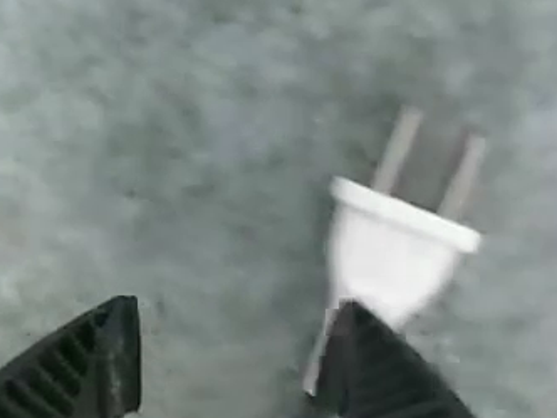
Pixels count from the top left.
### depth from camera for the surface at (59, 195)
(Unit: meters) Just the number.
0.139

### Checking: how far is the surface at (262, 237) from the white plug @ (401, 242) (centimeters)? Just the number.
2.7

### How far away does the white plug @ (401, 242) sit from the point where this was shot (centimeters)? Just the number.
13.5

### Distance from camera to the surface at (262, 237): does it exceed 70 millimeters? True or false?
True.

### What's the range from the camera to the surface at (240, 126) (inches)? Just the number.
5.6

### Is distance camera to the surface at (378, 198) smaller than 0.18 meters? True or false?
True.

